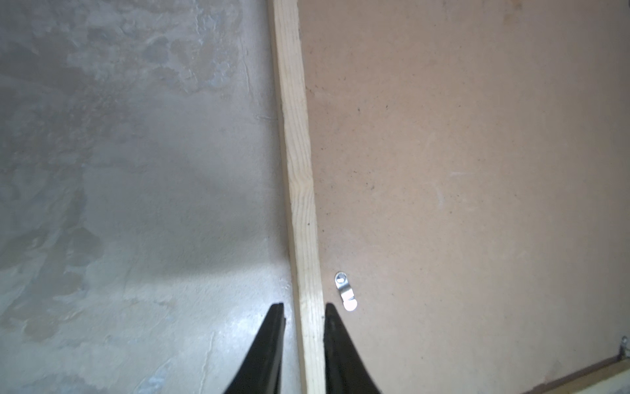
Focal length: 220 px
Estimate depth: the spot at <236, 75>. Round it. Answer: 0.13 m
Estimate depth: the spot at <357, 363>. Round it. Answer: 0.06 m
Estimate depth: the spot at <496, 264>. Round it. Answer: 0.18 m
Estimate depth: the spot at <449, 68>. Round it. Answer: 0.16 m
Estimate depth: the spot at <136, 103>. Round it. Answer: 0.12 m
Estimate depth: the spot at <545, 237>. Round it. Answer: 0.19 m
